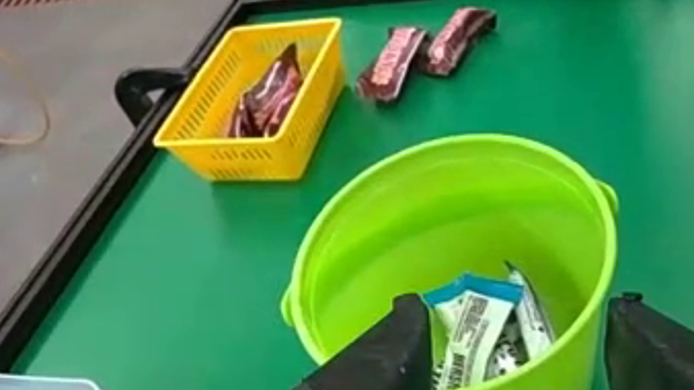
- point [530, 126] distance from lens: 49.3 cm
- point [536, 136] distance to camera: 48.4 cm
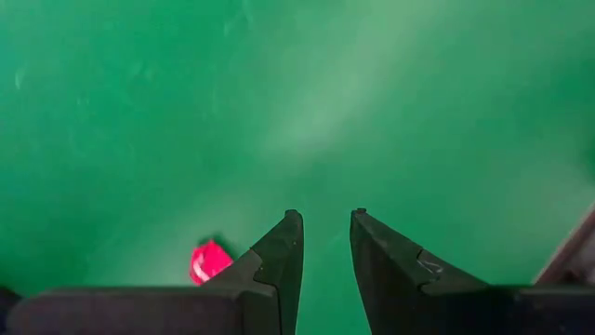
- point [198, 28] distance from lens: 21.7 cm
- point [303, 184] distance to camera: 24.5 cm
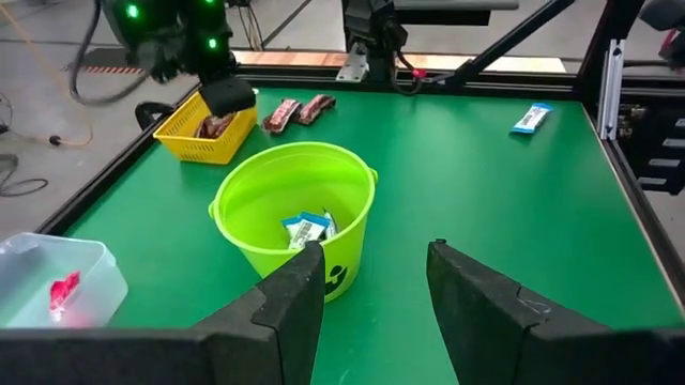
- point [341, 333] distance from lens: 33.9 cm
- point [248, 145] distance to camera: 57.3 cm
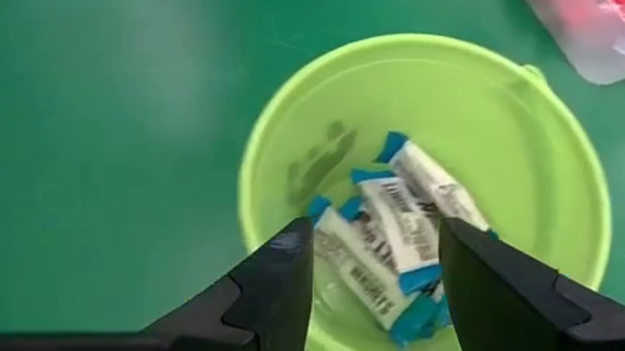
- point [556, 204] distance from lens: 19.8 cm
- point [100, 164] distance to camera: 30.9 cm
